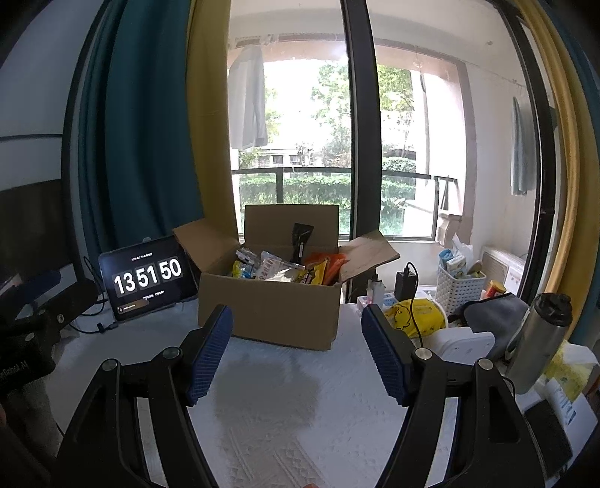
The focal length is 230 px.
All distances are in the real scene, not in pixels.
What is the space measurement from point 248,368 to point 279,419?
12.0 centimetres

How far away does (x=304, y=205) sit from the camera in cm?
62.4

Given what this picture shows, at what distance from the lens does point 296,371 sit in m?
0.350

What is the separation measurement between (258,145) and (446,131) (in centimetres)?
186.8

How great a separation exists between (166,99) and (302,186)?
1.636m

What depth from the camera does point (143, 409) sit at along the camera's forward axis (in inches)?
8.85

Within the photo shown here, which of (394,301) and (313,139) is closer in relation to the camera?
(394,301)

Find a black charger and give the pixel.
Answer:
(406, 283)

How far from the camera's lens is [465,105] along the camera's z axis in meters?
1.422

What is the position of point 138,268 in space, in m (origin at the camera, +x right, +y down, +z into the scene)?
(-0.400, 0.058, 0.485)

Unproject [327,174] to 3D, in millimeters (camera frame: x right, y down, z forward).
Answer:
(274, -625, 1949)

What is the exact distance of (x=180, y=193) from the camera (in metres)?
0.519

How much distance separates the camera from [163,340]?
1.293 feet

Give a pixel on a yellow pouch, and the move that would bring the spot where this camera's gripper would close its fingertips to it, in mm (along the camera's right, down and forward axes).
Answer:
[416, 315], offset (218, 91, 239)

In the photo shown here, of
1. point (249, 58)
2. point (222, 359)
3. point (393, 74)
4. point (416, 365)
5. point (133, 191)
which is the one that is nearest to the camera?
point (416, 365)

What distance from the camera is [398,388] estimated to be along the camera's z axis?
0.067 meters

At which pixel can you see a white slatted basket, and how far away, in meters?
[459, 291], 0.405 meters

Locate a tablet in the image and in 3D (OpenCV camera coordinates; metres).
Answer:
[148,278], at (-0.374, 0.081, 0.495)

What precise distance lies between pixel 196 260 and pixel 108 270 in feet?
0.865

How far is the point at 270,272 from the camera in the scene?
18.10 inches

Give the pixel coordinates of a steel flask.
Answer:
(540, 338)

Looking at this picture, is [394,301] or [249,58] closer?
[394,301]
